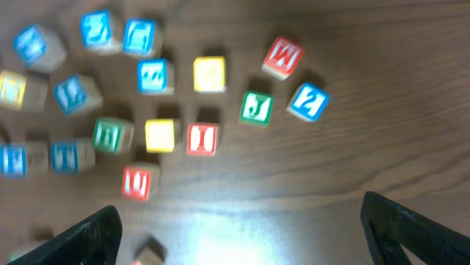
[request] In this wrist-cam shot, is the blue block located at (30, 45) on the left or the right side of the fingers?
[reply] Looks like left.
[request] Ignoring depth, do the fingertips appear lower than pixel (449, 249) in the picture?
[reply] No.
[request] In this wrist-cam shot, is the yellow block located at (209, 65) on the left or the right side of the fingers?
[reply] Looks like left.
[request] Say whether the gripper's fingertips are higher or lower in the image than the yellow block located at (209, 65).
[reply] In the image, the gripper's fingertips appear lower than the yellow block located at (209, 65).
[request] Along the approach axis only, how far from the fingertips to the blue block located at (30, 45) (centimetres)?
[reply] 19.7 centimetres from the fingertips.
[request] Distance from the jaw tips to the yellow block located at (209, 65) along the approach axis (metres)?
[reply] About 0.178 metres, forward only.
